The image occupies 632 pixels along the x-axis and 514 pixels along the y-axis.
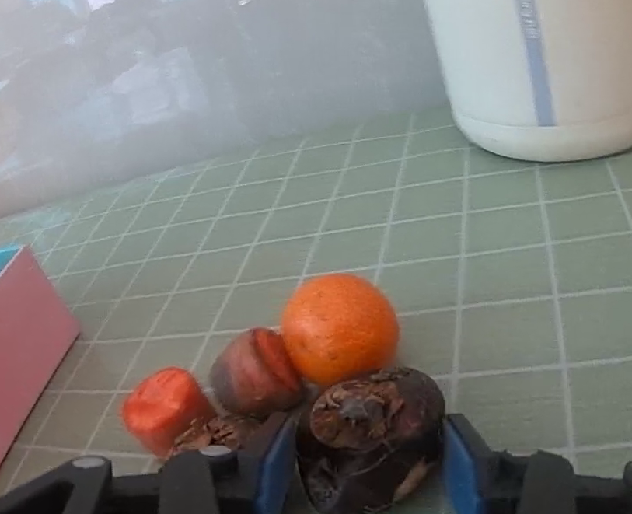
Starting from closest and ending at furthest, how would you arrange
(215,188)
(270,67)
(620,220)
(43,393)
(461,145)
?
1. (620,220)
2. (43,393)
3. (461,145)
4. (215,188)
5. (270,67)

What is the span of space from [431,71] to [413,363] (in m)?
0.263

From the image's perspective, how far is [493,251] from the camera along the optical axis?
0.774ft

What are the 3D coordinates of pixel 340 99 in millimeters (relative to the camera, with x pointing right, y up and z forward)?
(17, 119, 426)

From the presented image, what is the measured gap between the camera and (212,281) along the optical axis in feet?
0.963

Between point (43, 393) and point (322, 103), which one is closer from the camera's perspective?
point (43, 393)

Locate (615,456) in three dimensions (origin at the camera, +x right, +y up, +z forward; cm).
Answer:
(8.4, -5.6, 14.1)

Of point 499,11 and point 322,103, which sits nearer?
point 499,11

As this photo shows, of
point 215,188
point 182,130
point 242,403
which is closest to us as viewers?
point 242,403

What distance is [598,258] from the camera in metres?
0.210

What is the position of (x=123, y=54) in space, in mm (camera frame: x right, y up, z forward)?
(-163, 170, 446)

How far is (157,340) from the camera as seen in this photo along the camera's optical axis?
10.52 inches

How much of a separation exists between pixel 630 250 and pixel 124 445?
0.217 metres

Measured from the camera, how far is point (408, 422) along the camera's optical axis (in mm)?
125

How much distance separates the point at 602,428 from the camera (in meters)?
0.150

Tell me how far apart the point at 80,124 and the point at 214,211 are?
0.231 meters

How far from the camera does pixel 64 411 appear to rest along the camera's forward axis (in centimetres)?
24.6

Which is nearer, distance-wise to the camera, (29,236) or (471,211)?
(471,211)

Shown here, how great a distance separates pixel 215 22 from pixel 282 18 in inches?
2.12

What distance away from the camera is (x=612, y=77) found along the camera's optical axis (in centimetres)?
23.9

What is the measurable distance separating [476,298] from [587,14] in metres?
0.140

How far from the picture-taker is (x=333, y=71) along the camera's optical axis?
0.415m

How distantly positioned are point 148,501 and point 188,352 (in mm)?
166
